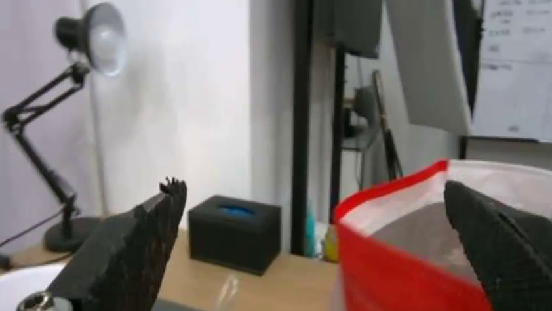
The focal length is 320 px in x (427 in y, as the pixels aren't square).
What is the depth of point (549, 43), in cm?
216.2
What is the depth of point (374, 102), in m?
2.650
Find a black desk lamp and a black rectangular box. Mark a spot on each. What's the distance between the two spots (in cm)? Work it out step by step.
Black desk lamp: pixel (90, 34), depth ≈ 69.5 cm
Black rectangular box: pixel (237, 232), depth ≈ 73.4 cm
Offset across the image ≈ 45.9 cm
Depth offset = 73.4 - 69.5 = 3.9 cm
Total distance = √(offset across the image² + depth offset²) = √(45.9² + 3.9²) = 46.1 cm
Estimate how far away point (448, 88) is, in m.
1.515
